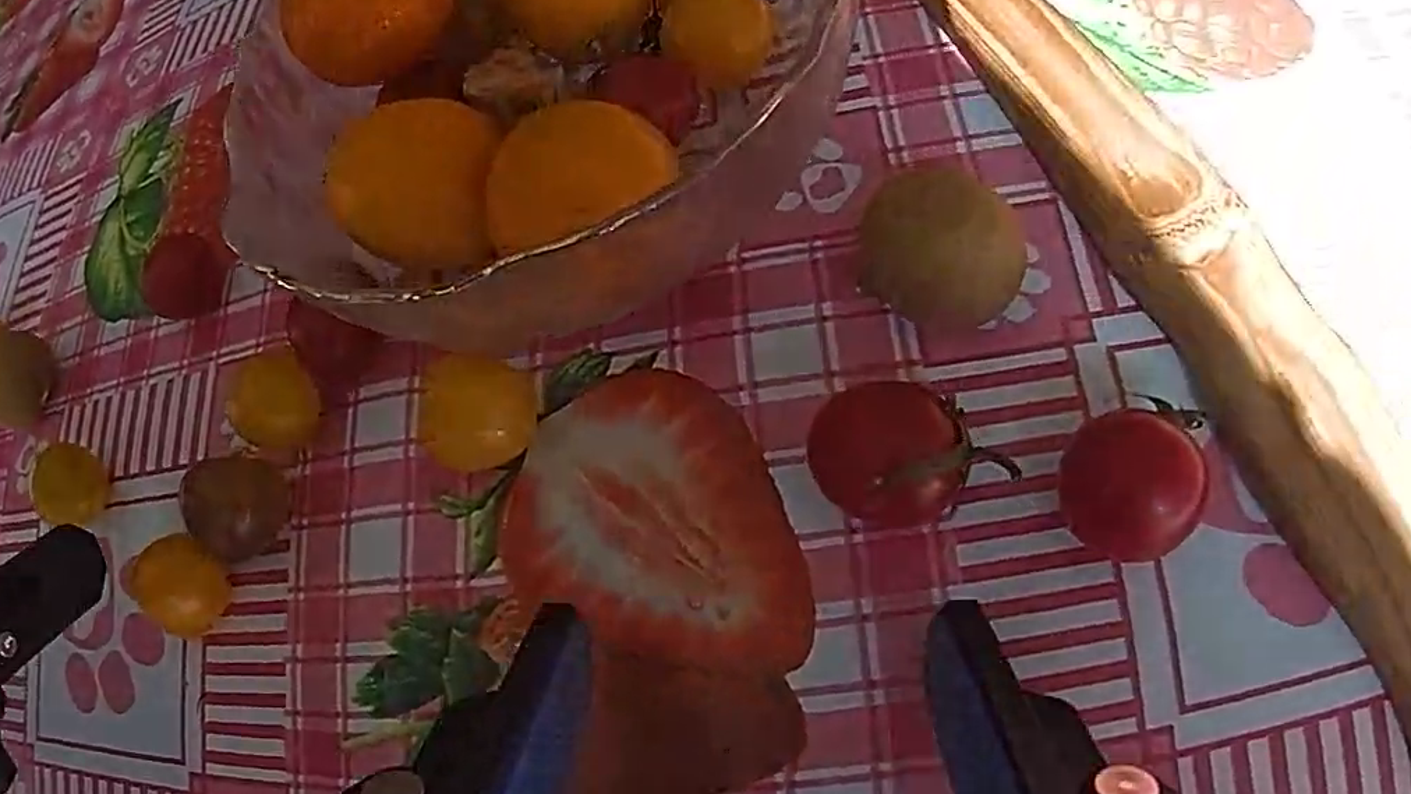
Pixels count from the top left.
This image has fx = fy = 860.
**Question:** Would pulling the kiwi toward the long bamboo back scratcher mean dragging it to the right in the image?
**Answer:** yes

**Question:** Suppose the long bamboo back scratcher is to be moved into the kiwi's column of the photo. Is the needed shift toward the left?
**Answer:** yes

